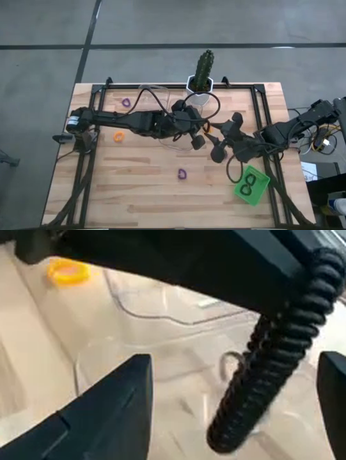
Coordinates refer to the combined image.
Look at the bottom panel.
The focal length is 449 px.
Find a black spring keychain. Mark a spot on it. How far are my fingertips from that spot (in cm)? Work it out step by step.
Where the fingertips would meet: pixel (246, 377), depth ≈ 10.9 cm
Black spring keychain: pixel (276, 353), depth ≈ 10.6 cm
Forward = object depth - fingertip depth = 10.6 - 10.9 = -0.3 cm
Right of the fingertips ≈ 0.7 cm
Down from the fingertips ≈ -0.6 cm
Straight-line distance = sqrt(forward^2 + right^2 + down^2) = sqrt((-0.3)^2 + 0.7^2 + (-0.6)^2) = 1.0 cm
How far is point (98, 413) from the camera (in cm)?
7.5
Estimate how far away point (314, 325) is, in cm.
10.7
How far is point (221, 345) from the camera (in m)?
0.516
